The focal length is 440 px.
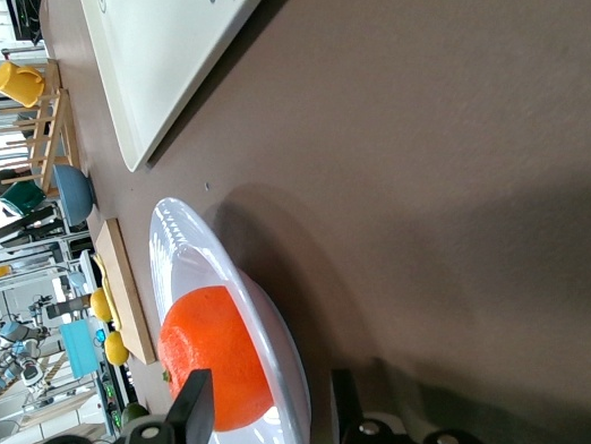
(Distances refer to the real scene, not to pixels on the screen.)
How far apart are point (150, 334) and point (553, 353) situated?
66.6cm

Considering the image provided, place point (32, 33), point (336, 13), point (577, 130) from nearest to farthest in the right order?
point (577, 130)
point (336, 13)
point (32, 33)

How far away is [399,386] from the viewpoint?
0.160 meters

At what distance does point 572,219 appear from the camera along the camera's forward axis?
94 millimetres

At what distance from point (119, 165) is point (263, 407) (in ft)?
1.482

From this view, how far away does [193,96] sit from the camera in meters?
0.278

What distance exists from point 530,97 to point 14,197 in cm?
115.9

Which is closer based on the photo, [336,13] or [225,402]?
[336,13]

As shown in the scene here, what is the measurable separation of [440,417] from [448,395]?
0.011 m

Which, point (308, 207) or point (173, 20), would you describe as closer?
point (308, 207)

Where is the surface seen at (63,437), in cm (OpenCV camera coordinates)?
(-5.8, 5.4, 10.9)

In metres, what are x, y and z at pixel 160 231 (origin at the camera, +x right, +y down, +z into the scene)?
(-0.087, 0.006, 0.283)

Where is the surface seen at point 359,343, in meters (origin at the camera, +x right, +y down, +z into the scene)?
(0.026, 0.050, 0.177)

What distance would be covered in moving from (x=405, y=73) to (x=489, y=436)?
11.0 centimetres

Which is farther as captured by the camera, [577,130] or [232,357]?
[232,357]

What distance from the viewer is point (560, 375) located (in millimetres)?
104

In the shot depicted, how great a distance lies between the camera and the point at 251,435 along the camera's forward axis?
0.947 ft

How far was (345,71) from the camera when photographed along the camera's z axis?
14.7cm

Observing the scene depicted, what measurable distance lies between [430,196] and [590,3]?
0.193ft

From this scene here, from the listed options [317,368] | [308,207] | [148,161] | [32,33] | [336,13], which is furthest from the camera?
[32,33]

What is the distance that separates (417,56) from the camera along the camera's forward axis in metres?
0.120

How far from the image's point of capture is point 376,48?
0.133 meters

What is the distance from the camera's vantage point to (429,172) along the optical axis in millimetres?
125
